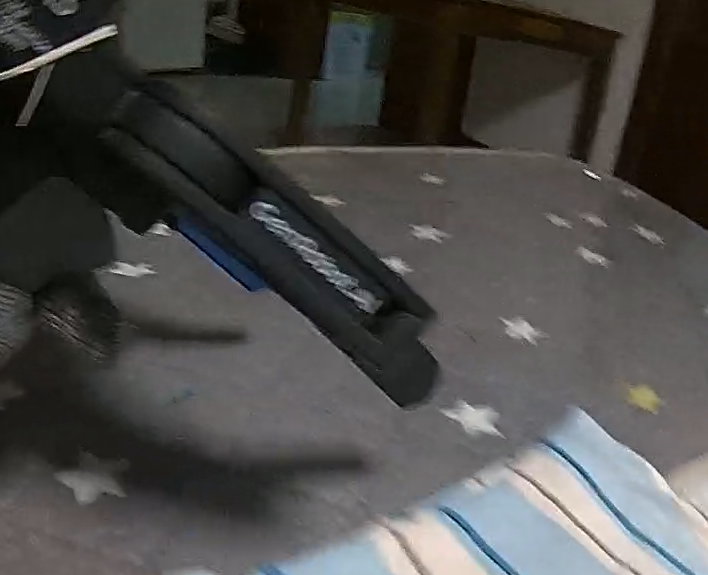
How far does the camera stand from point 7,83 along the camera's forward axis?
15.4 cm

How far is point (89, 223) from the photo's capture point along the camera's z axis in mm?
193

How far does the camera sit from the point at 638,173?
2469mm

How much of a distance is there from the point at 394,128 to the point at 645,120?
1.403 metres

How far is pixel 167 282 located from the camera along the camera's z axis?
1.260 feet

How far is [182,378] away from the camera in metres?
0.307

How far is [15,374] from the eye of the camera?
0.291 meters

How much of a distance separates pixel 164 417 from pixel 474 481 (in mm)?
123

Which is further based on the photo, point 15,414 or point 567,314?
point 567,314

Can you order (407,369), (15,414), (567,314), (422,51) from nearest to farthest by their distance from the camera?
(407,369) < (15,414) < (567,314) < (422,51)

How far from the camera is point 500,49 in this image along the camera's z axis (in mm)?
2865

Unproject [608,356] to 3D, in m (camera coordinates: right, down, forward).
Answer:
(0.140, 0.033, 0.392)

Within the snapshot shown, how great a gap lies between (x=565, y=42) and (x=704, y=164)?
60.7cm

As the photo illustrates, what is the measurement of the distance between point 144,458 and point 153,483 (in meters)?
0.014

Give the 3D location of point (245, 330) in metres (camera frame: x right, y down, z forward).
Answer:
(-0.051, 0.020, 0.349)

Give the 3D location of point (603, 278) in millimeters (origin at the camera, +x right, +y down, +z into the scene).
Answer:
(170, -12, 491)

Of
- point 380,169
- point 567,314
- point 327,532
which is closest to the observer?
point 327,532

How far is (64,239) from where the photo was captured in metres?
0.188

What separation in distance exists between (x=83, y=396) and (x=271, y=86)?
405.7 cm

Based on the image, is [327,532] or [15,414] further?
[15,414]

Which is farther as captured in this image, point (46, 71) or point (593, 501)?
point (593, 501)

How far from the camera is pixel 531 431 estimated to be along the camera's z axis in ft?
1.028

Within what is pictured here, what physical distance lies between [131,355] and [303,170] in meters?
0.301
